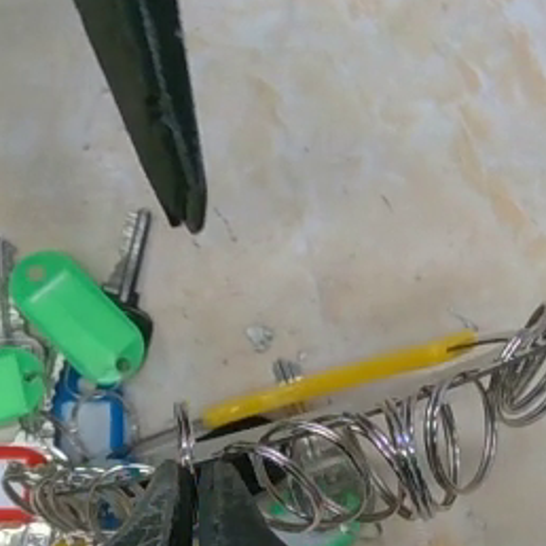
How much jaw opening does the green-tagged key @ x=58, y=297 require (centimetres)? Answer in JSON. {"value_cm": 2.1}
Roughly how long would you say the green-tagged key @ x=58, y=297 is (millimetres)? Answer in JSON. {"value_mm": 48}
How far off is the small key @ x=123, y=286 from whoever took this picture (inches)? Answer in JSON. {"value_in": 10.1}
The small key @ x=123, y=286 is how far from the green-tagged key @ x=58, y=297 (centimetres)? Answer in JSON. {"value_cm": 2.1}
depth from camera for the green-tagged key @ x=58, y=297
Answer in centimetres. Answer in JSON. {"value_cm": 24.5}
